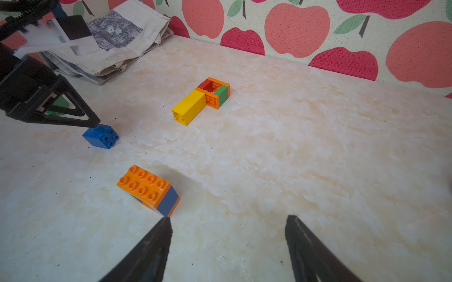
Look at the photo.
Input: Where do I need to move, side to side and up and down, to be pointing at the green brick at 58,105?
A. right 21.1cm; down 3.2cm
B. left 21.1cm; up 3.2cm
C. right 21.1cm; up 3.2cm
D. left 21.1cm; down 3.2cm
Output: B. left 21.1cm; up 3.2cm
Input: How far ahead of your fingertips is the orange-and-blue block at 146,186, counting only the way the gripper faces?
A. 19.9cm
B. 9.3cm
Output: B. 9.3cm
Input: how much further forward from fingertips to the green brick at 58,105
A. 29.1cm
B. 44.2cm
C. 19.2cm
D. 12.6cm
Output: D. 12.6cm
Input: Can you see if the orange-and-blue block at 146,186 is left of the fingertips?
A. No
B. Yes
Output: B. Yes
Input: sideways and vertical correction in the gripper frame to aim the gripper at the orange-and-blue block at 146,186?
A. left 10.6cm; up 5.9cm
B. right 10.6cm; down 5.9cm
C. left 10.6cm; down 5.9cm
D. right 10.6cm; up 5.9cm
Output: C. left 10.6cm; down 5.9cm
